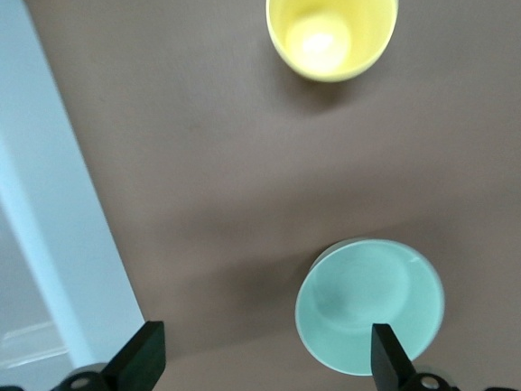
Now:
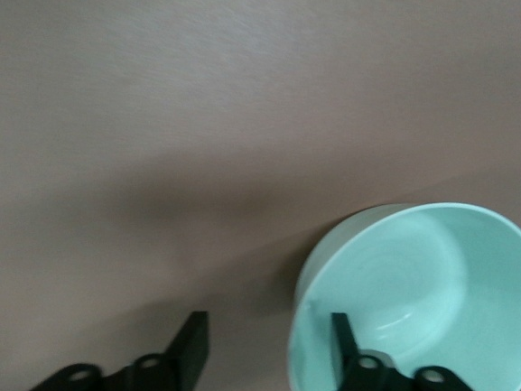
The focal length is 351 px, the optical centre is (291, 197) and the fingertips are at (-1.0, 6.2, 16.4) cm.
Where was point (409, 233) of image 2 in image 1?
[373, 254]
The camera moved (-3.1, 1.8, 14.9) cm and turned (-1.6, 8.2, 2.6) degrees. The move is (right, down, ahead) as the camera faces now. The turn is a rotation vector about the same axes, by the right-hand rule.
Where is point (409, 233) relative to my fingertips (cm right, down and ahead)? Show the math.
Same point in image 1: (373, 254)
Lens distortion: small
With the camera's turn undone = (373, 254) rotated by (1.6, -8.2, -2.6) degrees = (323, 240)
Disparity in x = 323 - 409 = -86 px
Pixels from centre = 323 - 291 = 32 px
Depth = (focal length * move right - pixels from centre * move ahead) / disparity = (351 * (-3.1) - 32 * 14.9) / (-86) = (-1088.1 - 476.8) / (-86) = -1564.9 / (-86) = 18.2 cm
Right of the camera = (x - centre x) * depth / focal length = (409 - 291) * 18.2 / 351 = 6.1 cm
Down from the camera = (y - centre y) * depth / focal length = (233 - 197) * 18.2 / 351 = 1.9 cm
From the fingertips = (right, down, depth) - fingertips = (6.1, 1.9, 18.2) - (-1.0, 6.2, 16.4) = (7.1, -4.3, 1.8) cm
If I closed now, would that point be between the fingertips? no
